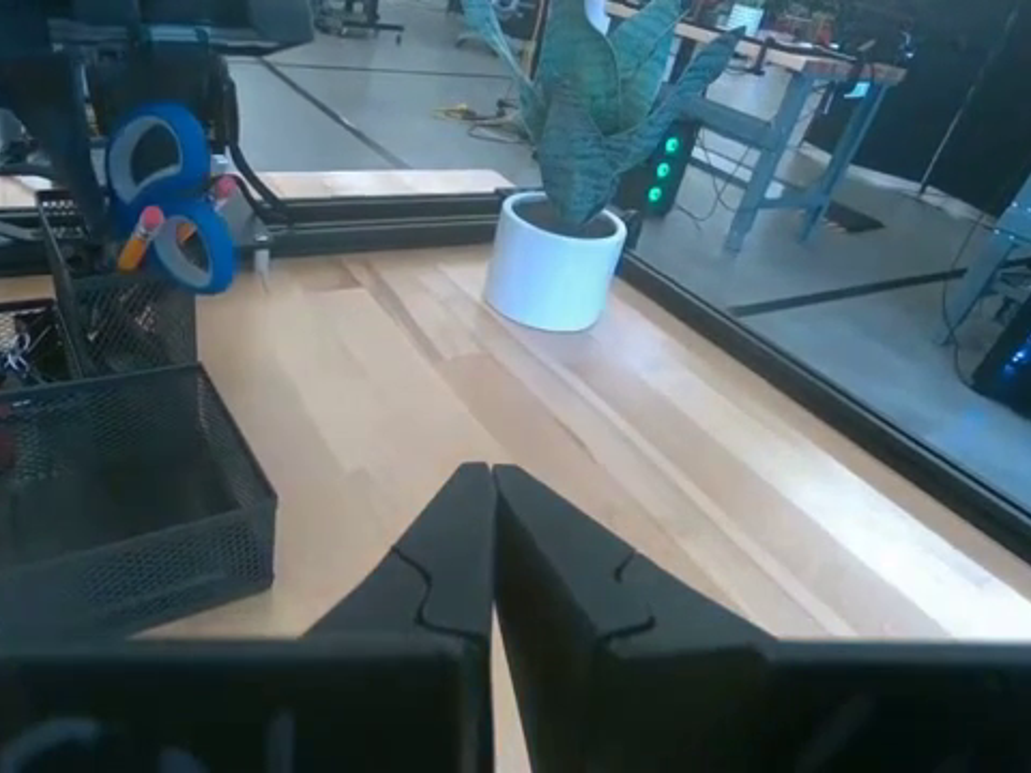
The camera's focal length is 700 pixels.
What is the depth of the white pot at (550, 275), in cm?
52.1
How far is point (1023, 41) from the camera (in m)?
3.450
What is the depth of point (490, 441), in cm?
40.7
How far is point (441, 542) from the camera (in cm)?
7.6
